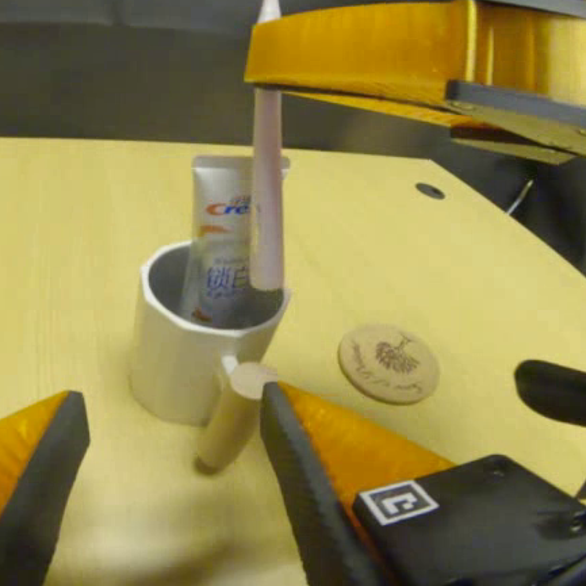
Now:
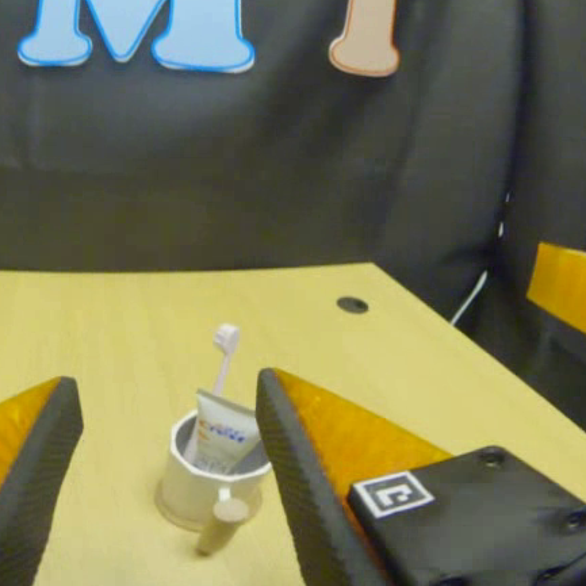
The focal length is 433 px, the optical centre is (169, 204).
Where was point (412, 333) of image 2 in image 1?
[481, 222]
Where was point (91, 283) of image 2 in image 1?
[181, 154]
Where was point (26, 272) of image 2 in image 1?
[109, 143]
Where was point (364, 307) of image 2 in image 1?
[440, 194]
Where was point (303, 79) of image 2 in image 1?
out of view
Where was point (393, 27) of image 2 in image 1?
out of view
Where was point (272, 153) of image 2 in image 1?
hidden
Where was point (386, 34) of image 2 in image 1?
out of view
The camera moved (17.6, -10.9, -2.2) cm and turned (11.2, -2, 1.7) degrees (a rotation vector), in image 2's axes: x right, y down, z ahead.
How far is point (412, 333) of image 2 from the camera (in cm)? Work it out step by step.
In image 1: (481, 222)
Lens distortion: too large to triangulate
Depth ≈ 61.6 cm
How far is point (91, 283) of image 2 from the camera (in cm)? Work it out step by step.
In image 1: (181, 154)
Lens distortion: too large to triangulate
Depth ≈ 71.8 cm
